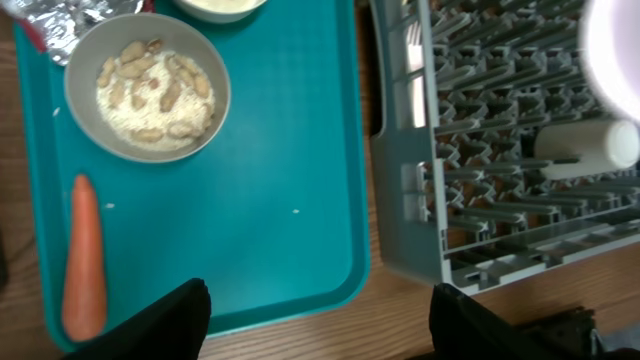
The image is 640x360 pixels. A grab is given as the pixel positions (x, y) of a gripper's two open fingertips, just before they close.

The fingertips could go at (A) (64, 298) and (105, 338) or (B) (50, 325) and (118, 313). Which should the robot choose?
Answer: B

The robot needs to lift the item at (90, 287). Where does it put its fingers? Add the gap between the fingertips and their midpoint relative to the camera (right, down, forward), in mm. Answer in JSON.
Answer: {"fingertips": [[43, 312], [123, 303]], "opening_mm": 57, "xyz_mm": [-201, 107, 274]}

